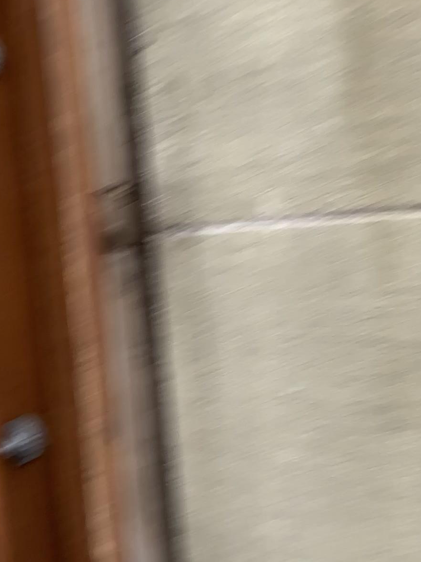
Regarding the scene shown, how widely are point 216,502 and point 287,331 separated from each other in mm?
242

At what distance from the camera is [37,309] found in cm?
105

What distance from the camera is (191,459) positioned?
967 millimetres

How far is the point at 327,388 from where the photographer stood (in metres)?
0.86

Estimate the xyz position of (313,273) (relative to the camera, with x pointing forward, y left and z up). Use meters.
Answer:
(0.85, -0.11, 0.01)

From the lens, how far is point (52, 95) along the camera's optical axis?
3.19 feet

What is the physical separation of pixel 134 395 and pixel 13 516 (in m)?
0.25

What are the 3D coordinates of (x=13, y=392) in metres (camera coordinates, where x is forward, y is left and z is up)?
(1.09, 0.27, -0.15)

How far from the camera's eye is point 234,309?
35.9 inches

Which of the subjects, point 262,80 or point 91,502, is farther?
point 91,502

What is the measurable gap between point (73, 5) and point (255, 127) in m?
0.32

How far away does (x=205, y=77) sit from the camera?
89 cm

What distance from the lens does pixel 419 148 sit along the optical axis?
0.77 meters

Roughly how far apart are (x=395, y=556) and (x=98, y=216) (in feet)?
1.81

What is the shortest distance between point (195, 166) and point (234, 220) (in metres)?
0.08

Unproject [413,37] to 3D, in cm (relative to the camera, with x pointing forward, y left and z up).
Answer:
(76, -21, 25)

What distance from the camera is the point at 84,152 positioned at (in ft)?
3.30

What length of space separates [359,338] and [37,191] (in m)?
0.46

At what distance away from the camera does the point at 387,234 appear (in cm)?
80
